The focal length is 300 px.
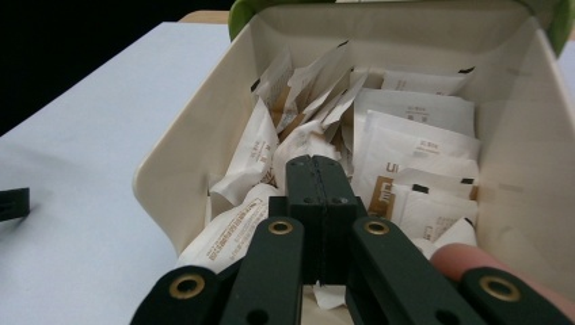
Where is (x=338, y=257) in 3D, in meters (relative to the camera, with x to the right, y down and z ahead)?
(0.014, 0.026, 0.080)

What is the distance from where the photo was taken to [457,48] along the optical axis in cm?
15.5

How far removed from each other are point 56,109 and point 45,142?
68 millimetres

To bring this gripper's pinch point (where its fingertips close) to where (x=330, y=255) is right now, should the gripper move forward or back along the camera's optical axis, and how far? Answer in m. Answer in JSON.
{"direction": "back", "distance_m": 0.032}

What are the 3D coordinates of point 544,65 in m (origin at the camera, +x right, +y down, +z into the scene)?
(0.076, -0.028, 0.086)

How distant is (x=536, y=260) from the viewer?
7.5 cm

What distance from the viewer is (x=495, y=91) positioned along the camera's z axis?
0.14m

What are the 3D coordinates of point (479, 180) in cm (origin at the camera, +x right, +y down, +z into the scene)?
(9.5, 0.9, 14.5)

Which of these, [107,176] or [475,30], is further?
[107,176]

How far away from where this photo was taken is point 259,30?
16.4cm

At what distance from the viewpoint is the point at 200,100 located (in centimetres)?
13.1

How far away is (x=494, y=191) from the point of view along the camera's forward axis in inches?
4.29

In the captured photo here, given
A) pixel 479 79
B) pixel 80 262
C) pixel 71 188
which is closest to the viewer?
pixel 479 79

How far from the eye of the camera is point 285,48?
175 mm

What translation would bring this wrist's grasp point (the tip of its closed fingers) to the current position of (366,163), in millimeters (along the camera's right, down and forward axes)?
(30, -6, 29)

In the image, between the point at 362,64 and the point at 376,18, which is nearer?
the point at 376,18

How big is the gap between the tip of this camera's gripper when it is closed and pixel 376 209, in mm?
47

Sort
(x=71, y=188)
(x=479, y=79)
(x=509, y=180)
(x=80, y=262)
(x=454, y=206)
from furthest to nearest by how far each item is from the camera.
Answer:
(x=71, y=188)
(x=80, y=262)
(x=479, y=79)
(x=454, y=206)
(x=509, y=180)

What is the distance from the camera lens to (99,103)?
356 millimetres

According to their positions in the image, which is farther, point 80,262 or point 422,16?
point 80,262

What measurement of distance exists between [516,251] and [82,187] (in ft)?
1.02

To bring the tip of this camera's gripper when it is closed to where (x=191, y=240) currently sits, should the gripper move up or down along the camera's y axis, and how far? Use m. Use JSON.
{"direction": "down", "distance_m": 0.030}

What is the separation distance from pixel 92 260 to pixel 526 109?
26.4 centimetres

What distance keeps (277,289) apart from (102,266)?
211mm

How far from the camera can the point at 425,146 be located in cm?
14.2

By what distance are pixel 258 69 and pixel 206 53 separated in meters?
0.26

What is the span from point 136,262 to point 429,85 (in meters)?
0.22
